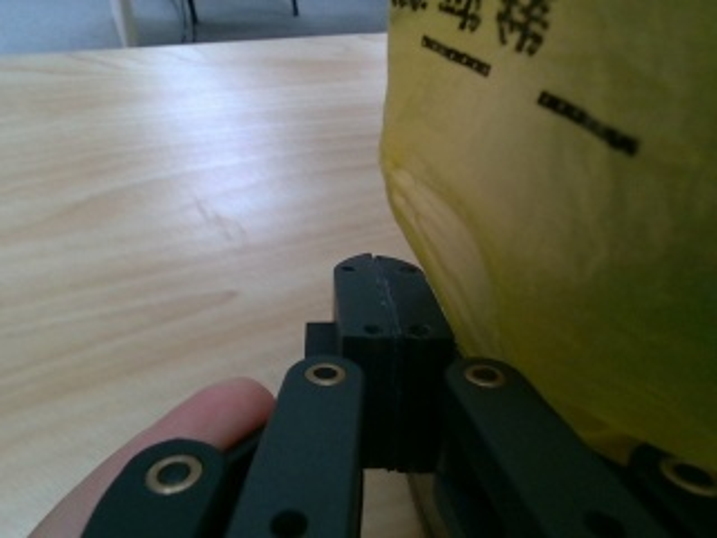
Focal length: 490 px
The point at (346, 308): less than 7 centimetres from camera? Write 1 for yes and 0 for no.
0
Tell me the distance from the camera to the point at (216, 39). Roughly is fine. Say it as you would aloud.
One hundred sixty-four centimetres
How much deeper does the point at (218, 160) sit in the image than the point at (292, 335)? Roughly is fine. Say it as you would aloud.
Five centimetres
